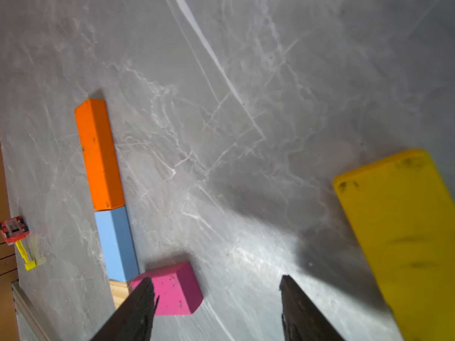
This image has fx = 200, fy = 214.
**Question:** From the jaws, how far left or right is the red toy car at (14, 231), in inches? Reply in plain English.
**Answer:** The left/right displacement of the red toy car at (14, 231) relative to the tool tip is 13.7 in left.

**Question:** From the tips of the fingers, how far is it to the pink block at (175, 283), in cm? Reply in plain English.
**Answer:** The pink block at (175, 283) sits 5.6 cm from the gripper's fingertips.

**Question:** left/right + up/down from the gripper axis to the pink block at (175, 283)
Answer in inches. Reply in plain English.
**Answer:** To center the pink block at (175, 283) on the tool axis, the gripper moves 1.2 in left and 1.4 in down.

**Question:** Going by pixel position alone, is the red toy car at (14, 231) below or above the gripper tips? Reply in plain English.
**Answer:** In the camera image, the red toy car at (14, 231) is above the gripper tips.

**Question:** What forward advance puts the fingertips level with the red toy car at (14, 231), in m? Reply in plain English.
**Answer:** The fingertips would draw even with the red toy car at (14, 231) after a forward move of 0.197 m.

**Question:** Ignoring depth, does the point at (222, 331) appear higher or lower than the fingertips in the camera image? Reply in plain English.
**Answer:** In the camera image, the point at (222, 331) appears lower than the fingertips.

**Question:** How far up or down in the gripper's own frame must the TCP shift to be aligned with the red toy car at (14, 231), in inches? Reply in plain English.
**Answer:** In the gripper's own frame, the vertical correction needed to align with the red toy car at (14, 231) is 5.7 in down.

